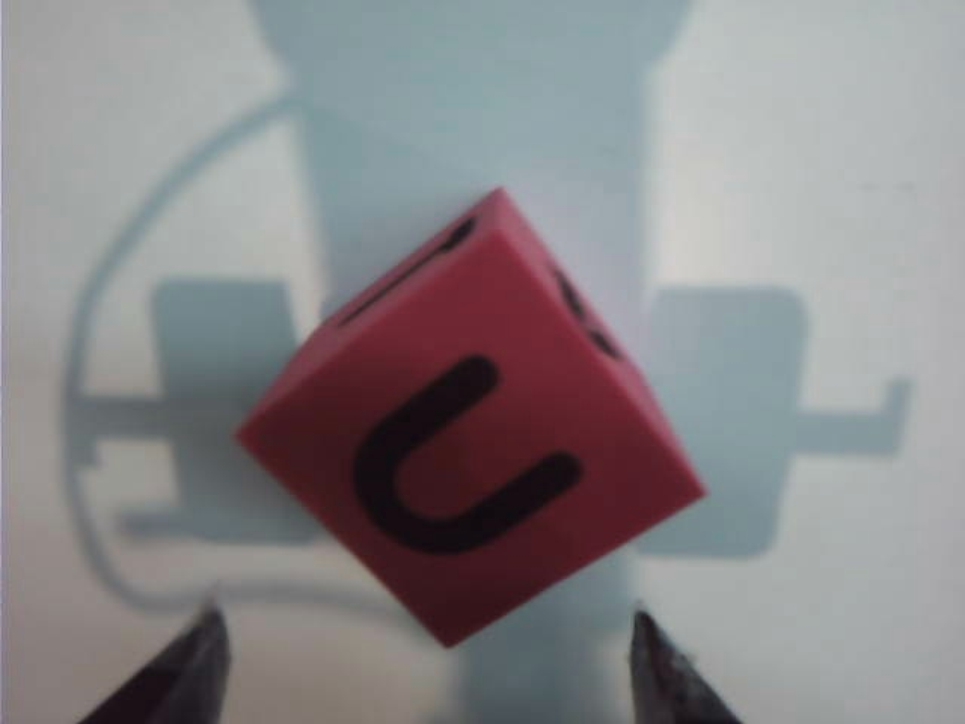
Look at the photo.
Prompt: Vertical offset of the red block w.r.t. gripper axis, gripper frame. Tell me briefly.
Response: A correction of 2.1 centimeters up.

